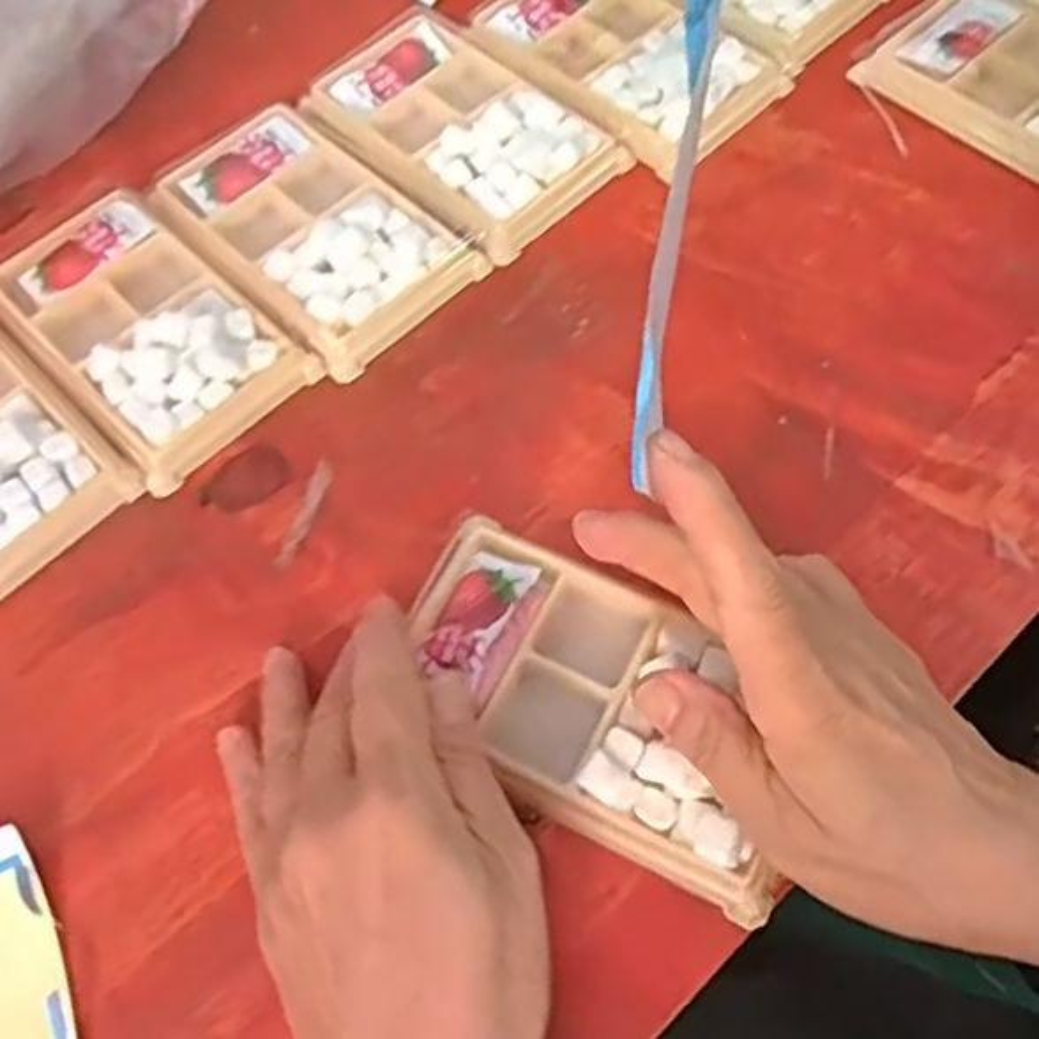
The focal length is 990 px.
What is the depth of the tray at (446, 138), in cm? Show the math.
Opposite edges: (359, 51), (570, 212)
Actual span ~ 11.5 cm
Apparent span = sqrt((570 - 359)**2 + (212 - 51)**2) = 265 px
Distance from the camera = focal length * actual span / apparent span = 990 * 11.5 / 265 = 43.0 cm
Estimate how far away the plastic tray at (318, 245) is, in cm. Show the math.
Opposite edges: (216, 141), (416, 326)
Actual span ~ 11.3 cm
Apparent span = sqrt((416 - 216)**2 + (326 - 141)**2) = 272 px
Distance from the camera = focal length * actual span / apparent span = 990 * 11.3 / 272 = 41.1 cm
